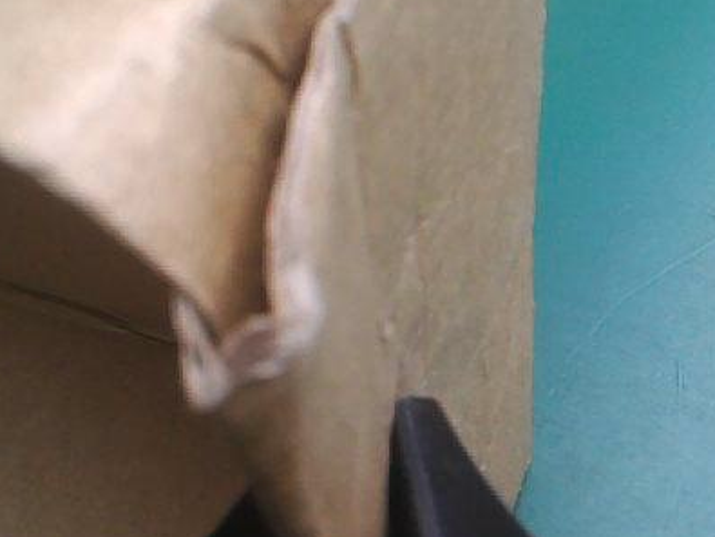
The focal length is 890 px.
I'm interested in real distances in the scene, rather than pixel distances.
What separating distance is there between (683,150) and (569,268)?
5.6 cm

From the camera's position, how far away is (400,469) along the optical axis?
0.10 m

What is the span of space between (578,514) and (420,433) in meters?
0.13

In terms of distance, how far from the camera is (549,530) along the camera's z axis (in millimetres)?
222

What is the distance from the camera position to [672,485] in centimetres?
22.3

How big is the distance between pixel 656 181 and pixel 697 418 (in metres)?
0.07

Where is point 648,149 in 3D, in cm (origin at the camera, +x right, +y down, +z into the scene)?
(9.0, -3.7, 27.6)

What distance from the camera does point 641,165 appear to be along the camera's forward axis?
0.27m

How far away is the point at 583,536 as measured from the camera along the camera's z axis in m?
0.22

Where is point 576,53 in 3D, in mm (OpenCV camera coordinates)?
(75, -74, 305)

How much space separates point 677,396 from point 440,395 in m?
0.12

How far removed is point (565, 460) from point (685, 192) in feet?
0.30

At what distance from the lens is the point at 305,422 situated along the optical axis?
0.238 ft

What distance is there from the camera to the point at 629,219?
0.863 ft

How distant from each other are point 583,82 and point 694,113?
0.120 feet

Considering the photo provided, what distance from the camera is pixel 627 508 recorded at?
8.73 inches

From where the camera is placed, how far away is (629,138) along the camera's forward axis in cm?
28.0

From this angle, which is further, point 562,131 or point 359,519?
point 562,131

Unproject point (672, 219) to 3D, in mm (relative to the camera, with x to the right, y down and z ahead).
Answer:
(92, -14, 262)
